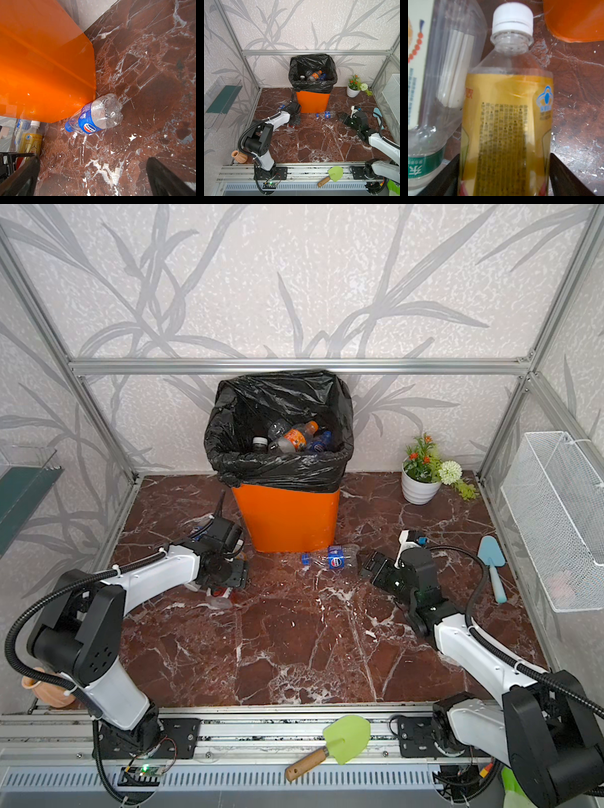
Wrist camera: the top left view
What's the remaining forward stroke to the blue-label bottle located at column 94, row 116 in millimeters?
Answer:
112
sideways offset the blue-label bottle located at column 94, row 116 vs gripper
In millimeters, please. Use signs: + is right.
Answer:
+9
